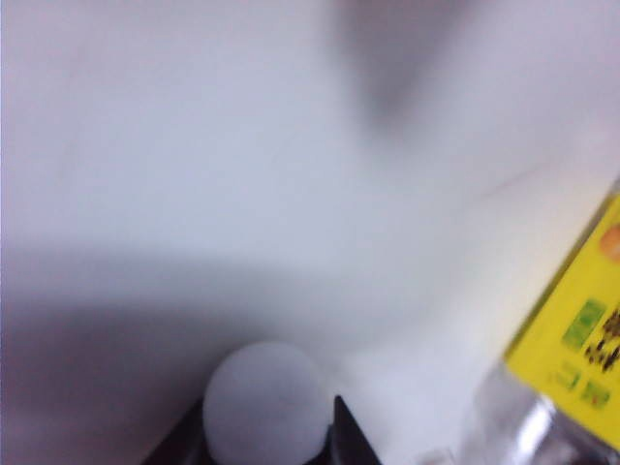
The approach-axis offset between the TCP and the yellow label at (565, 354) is 5 centimetres.
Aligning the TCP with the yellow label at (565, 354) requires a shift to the right.
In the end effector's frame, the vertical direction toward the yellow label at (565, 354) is down.
